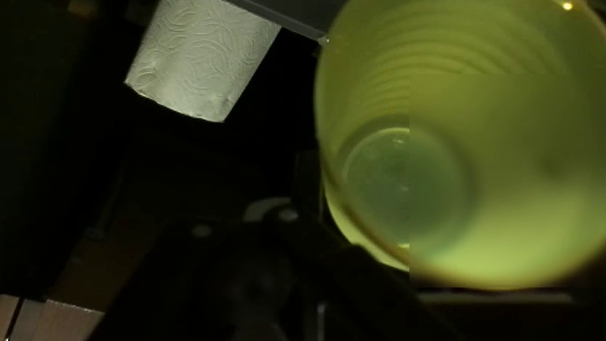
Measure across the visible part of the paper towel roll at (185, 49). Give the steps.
Real span ≈ 12.8 cm
Edge pixels: (146, 31), (250, 78)
Apparent span = √((250 - 146)² + (78 - 31)²) = 114 px
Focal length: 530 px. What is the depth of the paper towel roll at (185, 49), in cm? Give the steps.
Depth = focal length × real span / apparent span = 530 × 12.8 / 114 = 59.5 cm
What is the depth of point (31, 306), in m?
0.535
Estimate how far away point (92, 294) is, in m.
0.587
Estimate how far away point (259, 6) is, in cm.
42.7
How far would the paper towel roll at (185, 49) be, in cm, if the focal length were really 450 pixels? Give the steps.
Depth = focal length × real span / apparent span = 450 × 12.8 / 114 = 50.5 cm
